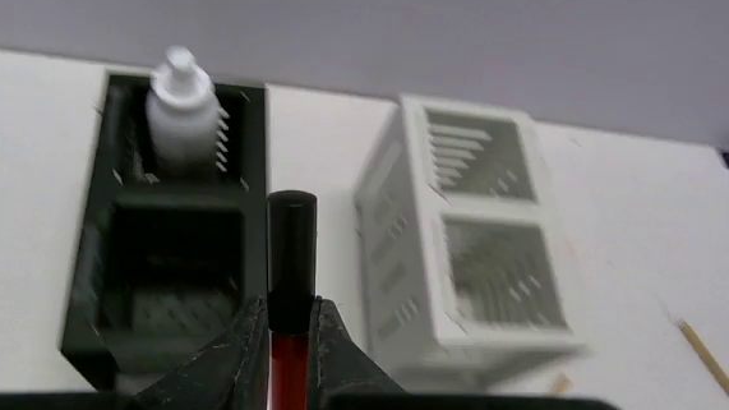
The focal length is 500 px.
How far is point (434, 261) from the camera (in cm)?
30.8
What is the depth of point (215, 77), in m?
0.513
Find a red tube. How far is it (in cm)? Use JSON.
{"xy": [290, 350], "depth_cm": 13.3}
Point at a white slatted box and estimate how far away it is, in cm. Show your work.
Location: (469, 277)
Endpoints: (361, 250), (559, 231)
Span in pixels = √((559 − 361)² + (250 − 231)²) = 199 px
Physical span ≈ 15.6 cm
Depth = focal length × physical span / span in pixels = 500 × 15.6 / 199 = 39.2 cm
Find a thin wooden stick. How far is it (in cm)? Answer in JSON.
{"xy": [693, 339], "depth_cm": 47.7}
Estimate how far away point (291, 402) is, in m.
0.136
